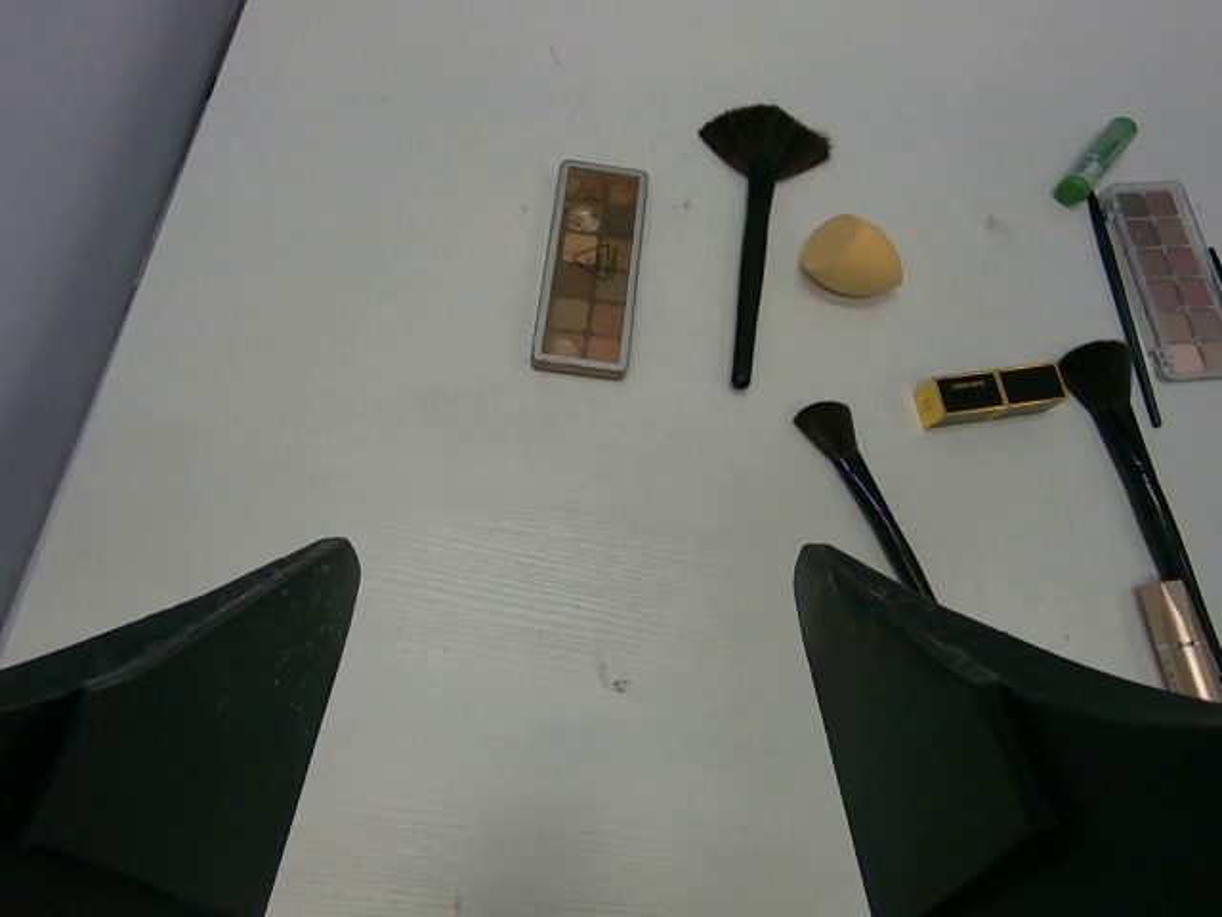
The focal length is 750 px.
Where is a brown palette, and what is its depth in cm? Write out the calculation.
Pixel: (583, 325)
Edge pixels: (546, 263), (635, 276)
Size in pixels = sqrt((635 - 546)^2 + (276 - 263)^2) = 90 px
True size ≈ 4.9 cm
Depth = focal length * true size / size in pixels = 750 * 4.9 / 90 = 40.8 cm
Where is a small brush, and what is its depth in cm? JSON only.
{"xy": [825, 421], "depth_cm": 39.2}
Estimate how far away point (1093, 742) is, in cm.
6.1
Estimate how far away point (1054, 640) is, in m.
0.373
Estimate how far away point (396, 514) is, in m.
0.370
